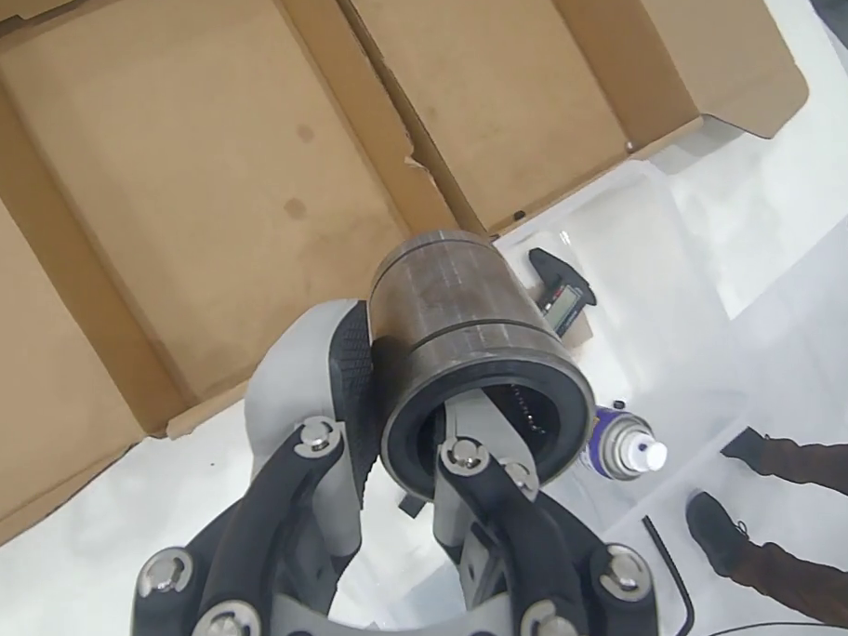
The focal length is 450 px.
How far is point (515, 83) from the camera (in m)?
0.370
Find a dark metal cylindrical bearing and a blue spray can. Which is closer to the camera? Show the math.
Dark metal cylindrical bearing: pixel (456, 324), depth ≈ 11.5 cm
Blue spray can: pixel (625, 450), depth ≈ 26.1 cm
Comparison: 11.5 < 26.1
Closer to the camera: dark metal cylindrical bearing
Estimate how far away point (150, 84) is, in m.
0.305
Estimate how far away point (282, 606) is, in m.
0.066
